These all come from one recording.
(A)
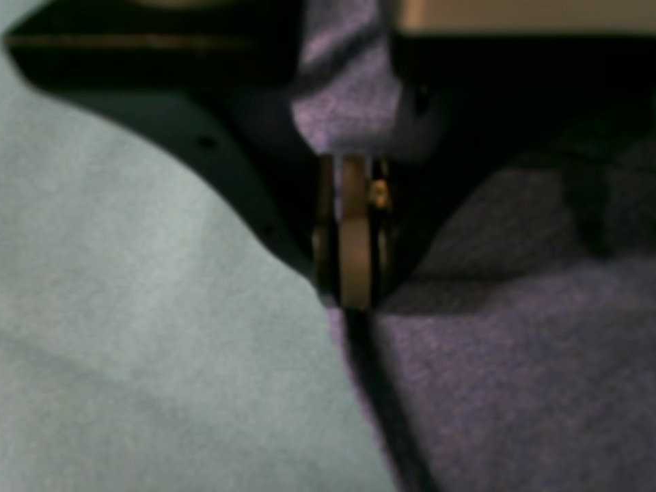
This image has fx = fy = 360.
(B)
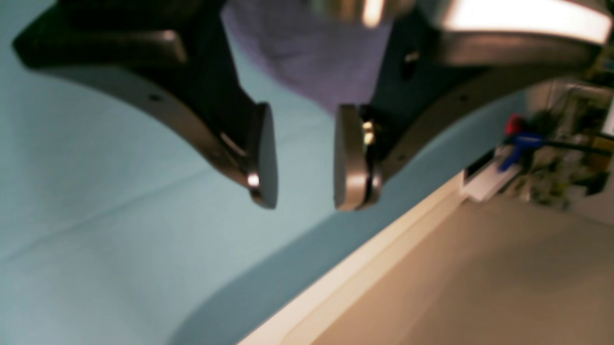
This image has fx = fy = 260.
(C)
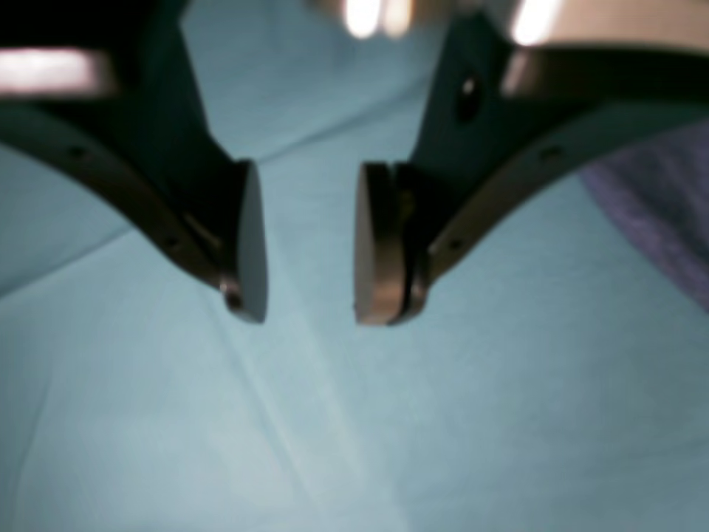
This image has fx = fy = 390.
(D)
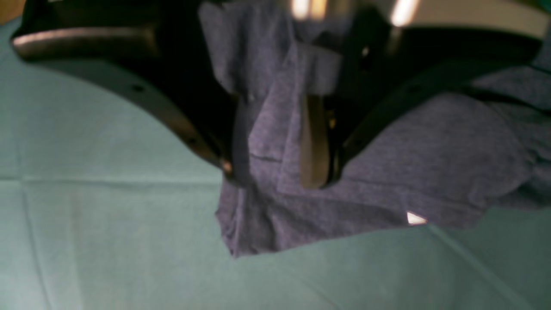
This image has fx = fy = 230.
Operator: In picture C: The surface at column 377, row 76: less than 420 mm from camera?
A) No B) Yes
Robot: B) Yes
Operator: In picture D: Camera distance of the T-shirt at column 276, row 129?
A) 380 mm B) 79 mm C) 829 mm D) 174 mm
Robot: D) 174 mm
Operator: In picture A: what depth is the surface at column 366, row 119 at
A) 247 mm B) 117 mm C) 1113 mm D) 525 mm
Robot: B) 117 mm
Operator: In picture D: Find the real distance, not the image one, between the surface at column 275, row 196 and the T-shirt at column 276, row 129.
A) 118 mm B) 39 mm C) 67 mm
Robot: C) 67 mm
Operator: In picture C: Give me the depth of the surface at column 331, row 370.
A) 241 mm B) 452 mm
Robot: A) 241 mm
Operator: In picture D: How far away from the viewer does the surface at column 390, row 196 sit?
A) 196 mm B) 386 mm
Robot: A) 196 mm
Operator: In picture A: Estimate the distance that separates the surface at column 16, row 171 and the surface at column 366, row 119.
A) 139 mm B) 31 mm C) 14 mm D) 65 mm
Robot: A) 139 mm
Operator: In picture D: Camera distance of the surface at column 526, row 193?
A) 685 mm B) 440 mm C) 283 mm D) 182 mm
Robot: D) 182 mm
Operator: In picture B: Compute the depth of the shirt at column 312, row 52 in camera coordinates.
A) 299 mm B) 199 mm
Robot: A) 299 mm
